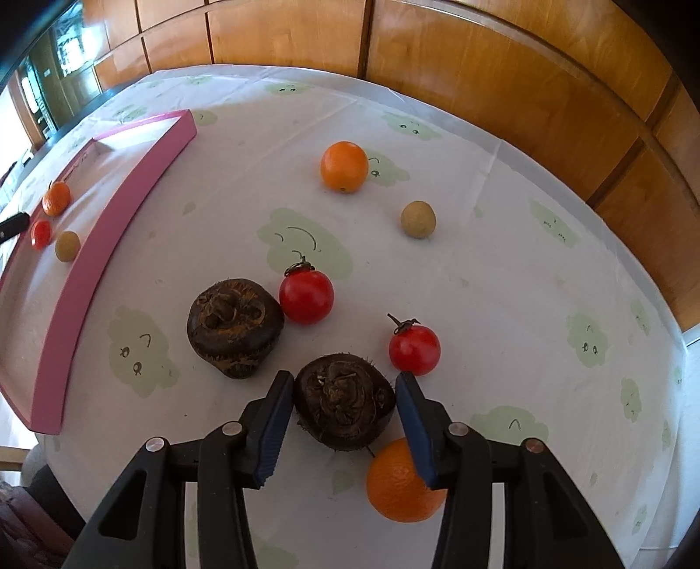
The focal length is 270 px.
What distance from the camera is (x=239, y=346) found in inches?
4.51

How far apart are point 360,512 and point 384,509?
27 mm

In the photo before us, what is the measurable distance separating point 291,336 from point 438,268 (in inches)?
4.01

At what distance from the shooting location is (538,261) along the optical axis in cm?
18.0

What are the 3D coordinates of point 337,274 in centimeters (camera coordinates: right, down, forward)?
(-0.4, -1.8, 15.9)

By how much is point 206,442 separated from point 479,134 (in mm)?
374

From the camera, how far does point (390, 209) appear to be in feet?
0.600

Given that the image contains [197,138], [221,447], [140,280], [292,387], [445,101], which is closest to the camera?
[221,447]

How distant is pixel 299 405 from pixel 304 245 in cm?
9.8

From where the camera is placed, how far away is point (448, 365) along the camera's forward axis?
0.465 ft

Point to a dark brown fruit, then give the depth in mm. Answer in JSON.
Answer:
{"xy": [344, 405], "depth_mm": 103}

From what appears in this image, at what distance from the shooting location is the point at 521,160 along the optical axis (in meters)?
0.238

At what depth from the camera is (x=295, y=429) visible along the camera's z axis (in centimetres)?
12.2

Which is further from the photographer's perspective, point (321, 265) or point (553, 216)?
point (553, 216)

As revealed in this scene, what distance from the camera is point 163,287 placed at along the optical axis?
14.3 cm

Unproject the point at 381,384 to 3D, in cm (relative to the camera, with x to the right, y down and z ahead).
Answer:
(1.6, 3.4, 11.1)

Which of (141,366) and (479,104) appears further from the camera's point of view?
(479,104)

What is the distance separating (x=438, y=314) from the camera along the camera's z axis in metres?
0.154
